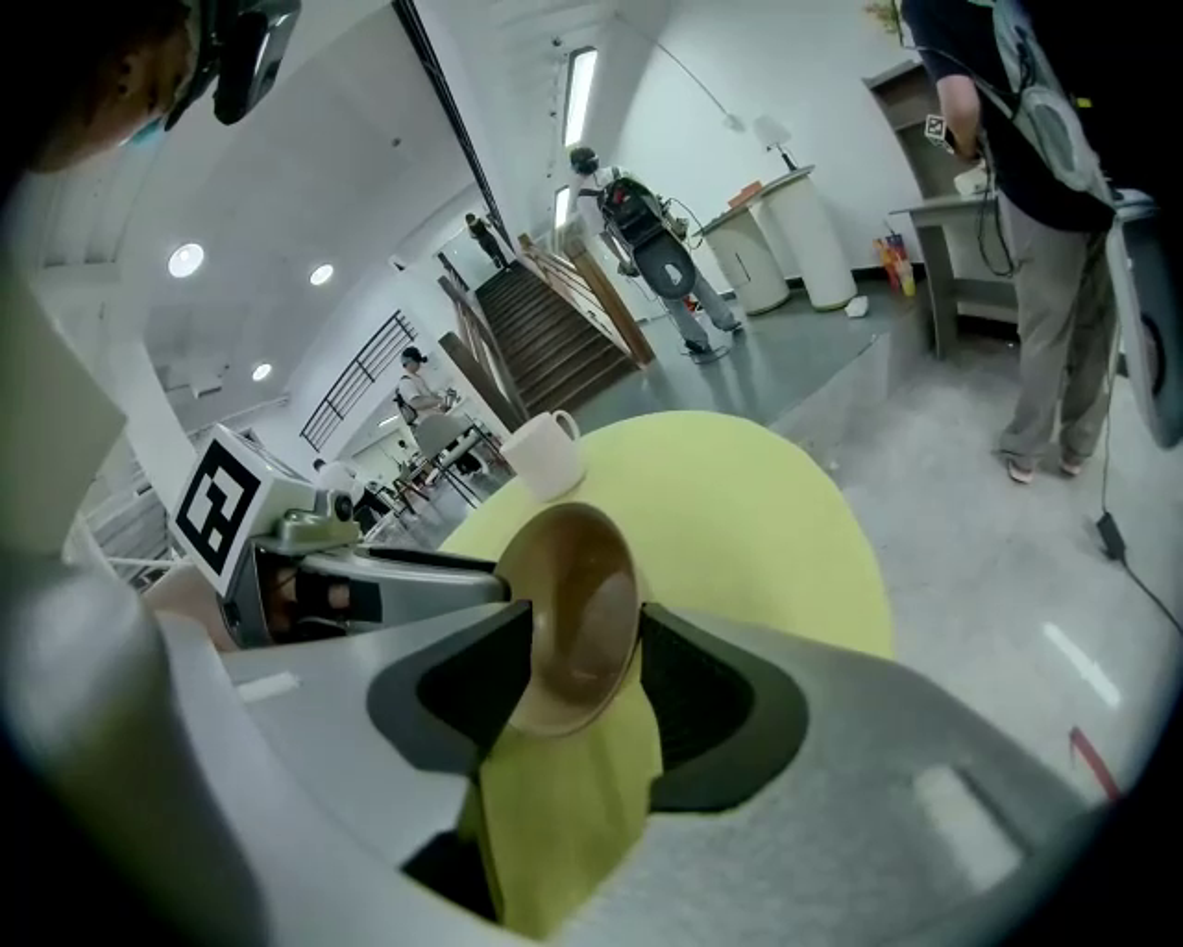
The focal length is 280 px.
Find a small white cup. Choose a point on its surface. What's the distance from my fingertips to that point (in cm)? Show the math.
Where the fingertips would meet: pixel (569, 596), depth ≈ 10.7 cm
Small white cup: pixel (540, 452), depth ≈ 32.7 cm
Forward = object depth - fingertip depth = 32.7 - 10.7 = 22.0 cm
Right of the fingertips ≈ -4.8 cm
Down from the fingertips ≈ -6.9 cm
Total distance = sqrt(forward^2 + right^2 + down^2) = sqrt(22.0^2 + (-4.8)^2 + (-6.9)^2) = 23.6 cm
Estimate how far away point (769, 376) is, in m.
1.09
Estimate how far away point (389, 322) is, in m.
4.88
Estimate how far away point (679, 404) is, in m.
1.42
